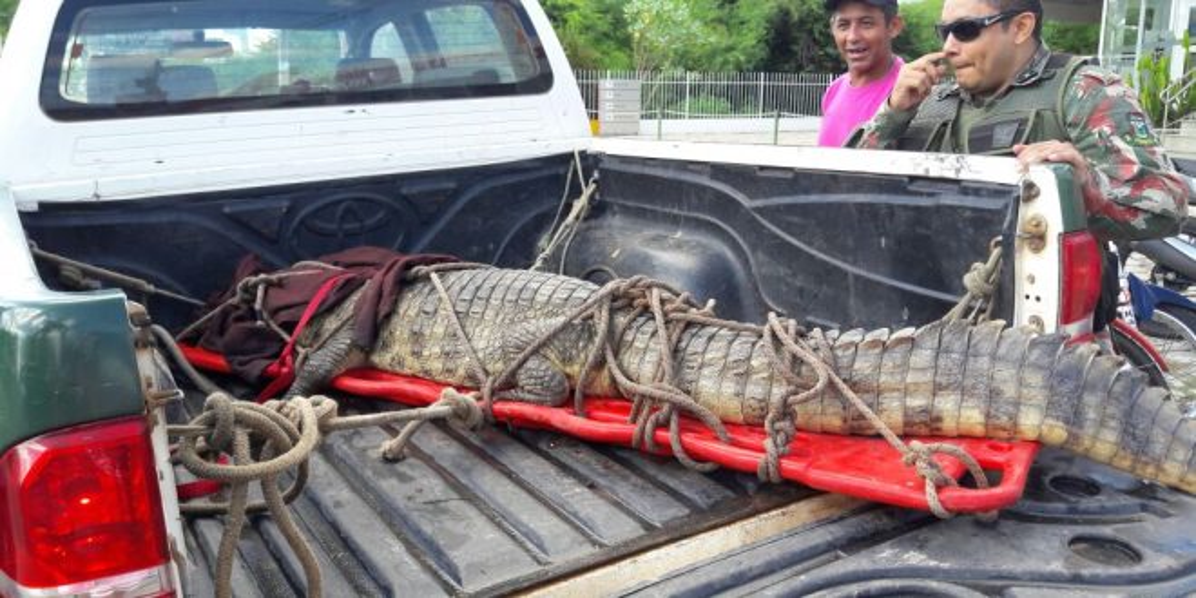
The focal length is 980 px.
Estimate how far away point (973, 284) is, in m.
2.070
